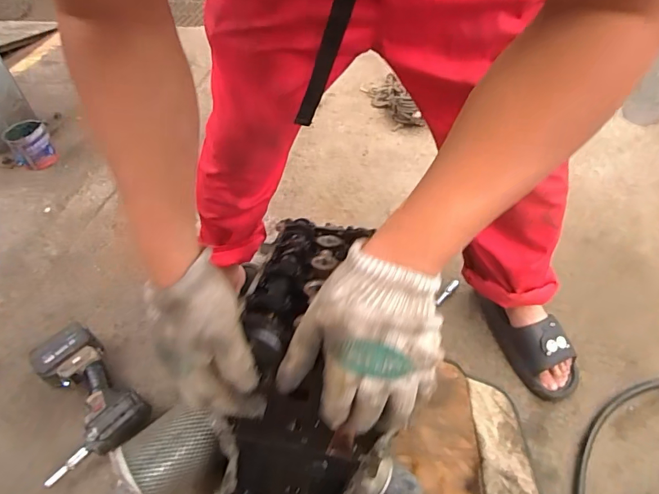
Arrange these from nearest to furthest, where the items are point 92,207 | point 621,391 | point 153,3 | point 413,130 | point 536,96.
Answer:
1. point 536,96
2. point 153,3
3. point 621,391
4. point 92,207
5. point 413,130

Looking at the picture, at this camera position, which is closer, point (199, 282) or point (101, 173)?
point (199, 282)

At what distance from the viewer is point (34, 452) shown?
0.77 metres

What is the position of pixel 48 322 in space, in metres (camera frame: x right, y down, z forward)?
(-0.689, 0.184, 0.942)

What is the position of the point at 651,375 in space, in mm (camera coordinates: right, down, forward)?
(628, 252, 876)

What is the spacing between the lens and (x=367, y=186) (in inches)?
48.84

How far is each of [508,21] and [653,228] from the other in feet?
2.98

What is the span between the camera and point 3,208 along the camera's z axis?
1143 mm

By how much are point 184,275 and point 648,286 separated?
43.04 inches

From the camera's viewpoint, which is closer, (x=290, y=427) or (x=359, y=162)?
(x=290, y=427)

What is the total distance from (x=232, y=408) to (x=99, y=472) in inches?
22.76

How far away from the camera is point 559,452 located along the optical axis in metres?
0.77

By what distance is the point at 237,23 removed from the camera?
48.1 cm

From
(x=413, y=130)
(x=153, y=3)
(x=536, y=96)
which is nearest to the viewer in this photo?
(x=536, y=96)

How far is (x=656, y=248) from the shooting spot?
1.09 meters

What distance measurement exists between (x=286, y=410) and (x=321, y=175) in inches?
36.99

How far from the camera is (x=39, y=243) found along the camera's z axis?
1059mm

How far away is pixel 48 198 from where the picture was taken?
3.779 ft

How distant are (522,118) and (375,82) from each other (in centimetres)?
145.7

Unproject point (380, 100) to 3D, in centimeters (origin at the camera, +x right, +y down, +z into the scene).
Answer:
(18.1, -54.3, 153.4)

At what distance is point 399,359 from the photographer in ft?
1.04

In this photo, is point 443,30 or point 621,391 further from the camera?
point 621,391

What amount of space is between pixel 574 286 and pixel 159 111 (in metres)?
0.98
